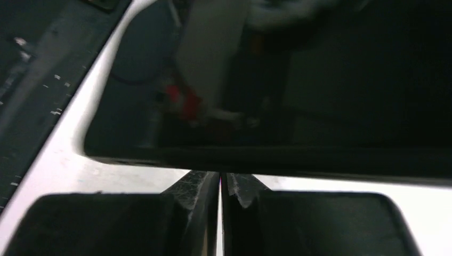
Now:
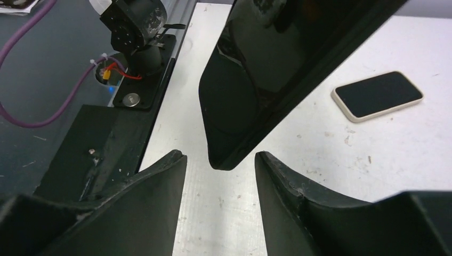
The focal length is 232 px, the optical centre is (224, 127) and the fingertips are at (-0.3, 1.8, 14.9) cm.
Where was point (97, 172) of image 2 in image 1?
[26, 71]
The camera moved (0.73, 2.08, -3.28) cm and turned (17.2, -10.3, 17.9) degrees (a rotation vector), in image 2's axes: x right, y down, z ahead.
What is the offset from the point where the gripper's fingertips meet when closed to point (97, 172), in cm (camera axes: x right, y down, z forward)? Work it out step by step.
In image 1: (26, 71)
Lens distortion: small
Without the rotation = (26, 71) rotated by (-17.2, 10.3, -17.9) degrees = (91, 193)
Parallax in y = 193 - 172 = 21 px
Pixels from centre = 193 - 127 = 66 px
Depth = (focal length * move down - pixels from centre * move ahead) / parallax = (232 * 2.08 - 66 * (-3.28)) / 21 = (482.56 - (-216.48)) / 21 = 699.04 / 21 = 33.3 cm
Right of the camera: about -18.4 cm
Down from the camera: about 6.5 cm
From the fingertips = (right, down, depth) - fingertips = (-18.4, 6.5, 33.3) - (-0.3, 1.8, 14.9) = (-18.1, 4.7, 18.4) cm
Between the fingers? no
